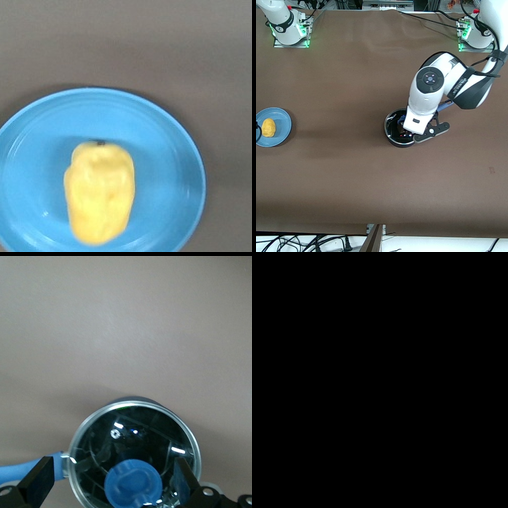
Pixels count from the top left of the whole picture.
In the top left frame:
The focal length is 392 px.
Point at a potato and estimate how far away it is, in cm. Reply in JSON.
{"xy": [99, 193], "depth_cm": 30.5}
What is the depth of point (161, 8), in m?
0.304
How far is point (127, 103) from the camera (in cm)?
32.1
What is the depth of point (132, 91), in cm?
32.9
